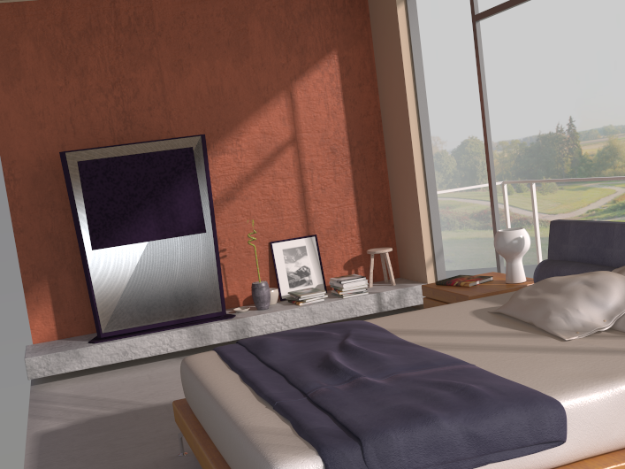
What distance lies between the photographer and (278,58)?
23.7ft

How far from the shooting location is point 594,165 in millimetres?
22533

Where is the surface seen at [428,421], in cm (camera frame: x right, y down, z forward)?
(39, 62, 262)

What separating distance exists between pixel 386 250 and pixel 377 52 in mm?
1856

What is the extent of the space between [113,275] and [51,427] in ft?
5.35

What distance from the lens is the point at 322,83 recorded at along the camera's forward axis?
737cm

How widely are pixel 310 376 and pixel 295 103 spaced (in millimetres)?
4392

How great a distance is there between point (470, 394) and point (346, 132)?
4.91m

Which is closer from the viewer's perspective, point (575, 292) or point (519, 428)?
point (519, 428)

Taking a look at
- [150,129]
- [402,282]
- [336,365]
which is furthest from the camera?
[402,282]

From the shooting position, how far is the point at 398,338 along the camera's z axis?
3916 millimetres

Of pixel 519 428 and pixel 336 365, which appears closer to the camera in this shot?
pixel 519 428

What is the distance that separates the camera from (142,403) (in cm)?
535

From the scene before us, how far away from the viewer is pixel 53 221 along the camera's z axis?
21.8 feet

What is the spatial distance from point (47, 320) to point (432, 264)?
346 centimetres

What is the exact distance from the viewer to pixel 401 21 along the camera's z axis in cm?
698

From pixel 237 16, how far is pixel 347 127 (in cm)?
144

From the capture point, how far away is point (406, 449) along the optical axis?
257 centimetres

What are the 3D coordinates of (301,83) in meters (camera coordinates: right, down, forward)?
(-0.10, -1.39, 7.31)

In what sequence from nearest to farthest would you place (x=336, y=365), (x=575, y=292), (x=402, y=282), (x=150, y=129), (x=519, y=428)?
(x=519, y=428) < (x=336, y=365) < (x=575, y=292) < (x=150, y=129) < (x=402, y=282)

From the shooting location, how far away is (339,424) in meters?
2.74

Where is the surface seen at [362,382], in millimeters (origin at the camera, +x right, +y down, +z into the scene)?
(195, 585, 3093)

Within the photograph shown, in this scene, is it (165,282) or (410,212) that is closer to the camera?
(165,282)
